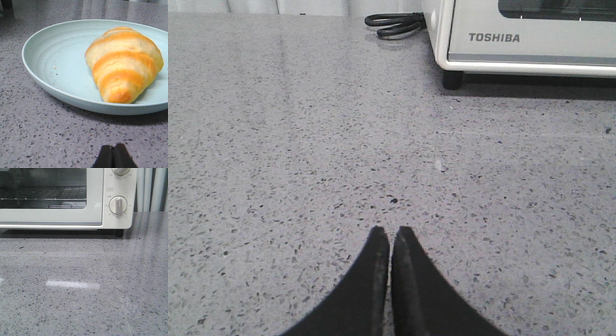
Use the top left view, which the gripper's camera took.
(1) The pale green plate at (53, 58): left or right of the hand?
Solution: Left.
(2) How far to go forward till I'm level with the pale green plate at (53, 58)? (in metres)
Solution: About 0.171 metres.
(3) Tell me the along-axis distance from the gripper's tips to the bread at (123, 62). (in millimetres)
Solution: About 107 millimetres.
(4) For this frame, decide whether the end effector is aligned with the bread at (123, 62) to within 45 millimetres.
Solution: Yes.
